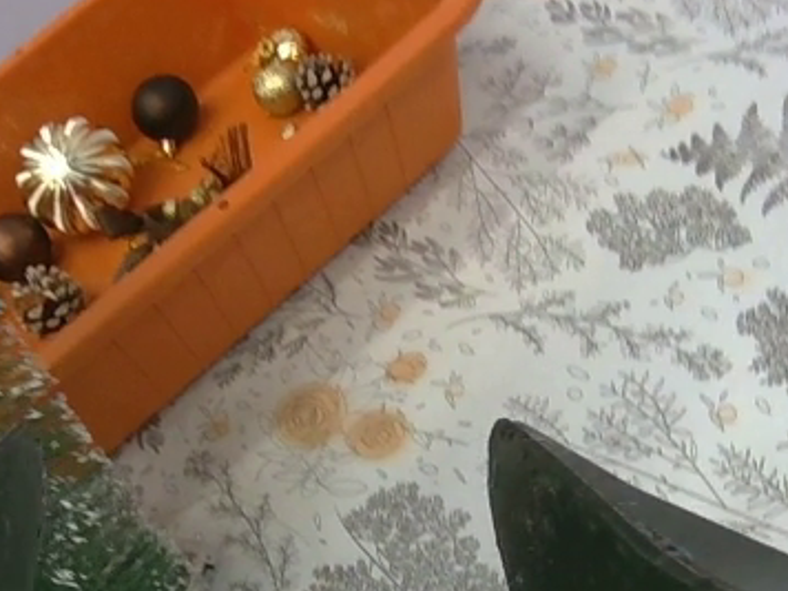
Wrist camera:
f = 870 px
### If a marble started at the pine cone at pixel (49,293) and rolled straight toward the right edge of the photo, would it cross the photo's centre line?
Yes

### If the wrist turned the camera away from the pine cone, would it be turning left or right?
Right

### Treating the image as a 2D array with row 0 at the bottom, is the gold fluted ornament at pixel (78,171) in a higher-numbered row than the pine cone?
Yes

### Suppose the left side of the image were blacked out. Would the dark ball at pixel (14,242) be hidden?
Yes

